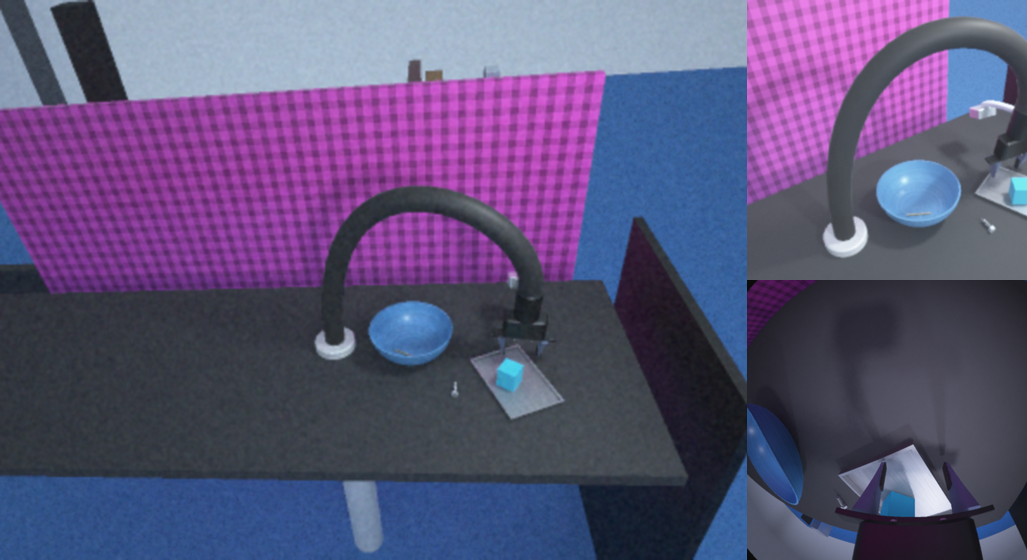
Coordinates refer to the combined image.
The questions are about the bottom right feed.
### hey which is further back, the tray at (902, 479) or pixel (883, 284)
the tray at (902, 479)

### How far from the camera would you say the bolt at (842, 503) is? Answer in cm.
about 19 centimetres

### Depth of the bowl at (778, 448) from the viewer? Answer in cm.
about 11 centimetres

